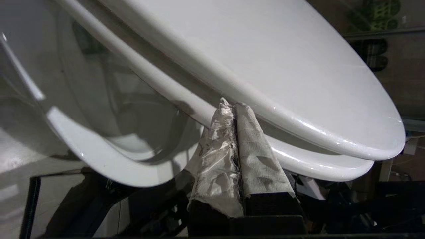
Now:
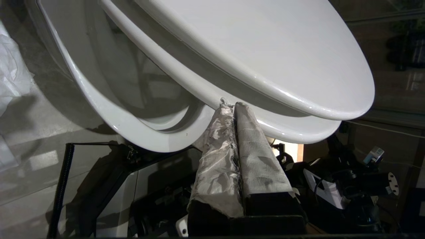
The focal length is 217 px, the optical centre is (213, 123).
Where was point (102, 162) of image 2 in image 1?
[74, 192]
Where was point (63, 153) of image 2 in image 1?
[27, 188]
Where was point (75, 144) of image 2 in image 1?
[41, 177]
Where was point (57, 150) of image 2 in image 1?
[19, 185]
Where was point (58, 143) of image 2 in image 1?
[20, 178]
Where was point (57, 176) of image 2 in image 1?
[20, 216]
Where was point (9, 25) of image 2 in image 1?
out of view
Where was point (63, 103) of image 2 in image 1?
[24, 132]
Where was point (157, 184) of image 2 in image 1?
[141, 212]
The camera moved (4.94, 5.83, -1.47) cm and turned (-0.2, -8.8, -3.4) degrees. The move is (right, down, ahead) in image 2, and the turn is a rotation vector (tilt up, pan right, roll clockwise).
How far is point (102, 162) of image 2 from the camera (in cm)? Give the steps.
Same point in image 1: (74, 192)
Lens distortion: small
Corrected for the turn = (74, 192) rotated by (0.2, 8.8, 3.4) degrees = (114, 179)
Parallax in y = 179 - 162 = 17 px
Pixels from centre = 179 - 123 = 56 px
Depth = (focal length × move down - pixels from centre × move ahead) / parallax = (217 × 5.83 - 56 × (-1.47)) / 17 = (1265.11 - (-82.32)) / 17 = 1347.43 / 17 = 79.3 cm
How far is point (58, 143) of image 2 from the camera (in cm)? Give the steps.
Same point in image 1: (20, 178)
Lens distortion: small
Corrected for the turn = (20, 178) rotated by (0.2, 8.8, 3.4) degrees = (71, 162)
Parallax in y = 162 - 143 = 19 px
Pixels from centre = 162 - 123 = 39 px
Depth = (focal length × move down - pixels from centre × move ahead) / parallax = (217 × 5.83 - 39 × (-1.47)) / 19 = (1265.11 - (-57.33)) / 19 = 1322.44 / 19 = 69.6 cm
